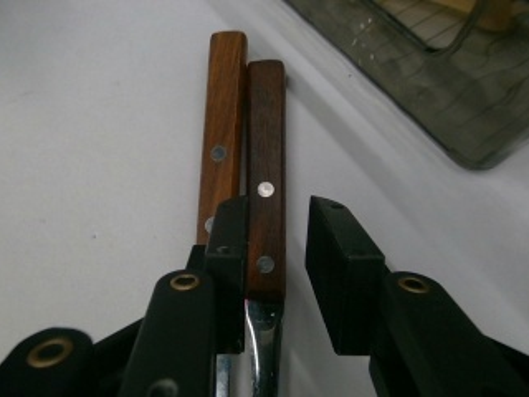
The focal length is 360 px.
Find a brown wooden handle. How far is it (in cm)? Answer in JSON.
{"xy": [265, 90], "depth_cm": 14.4}
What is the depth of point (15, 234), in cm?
13.6
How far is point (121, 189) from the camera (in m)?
0.141
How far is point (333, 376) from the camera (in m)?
0.110
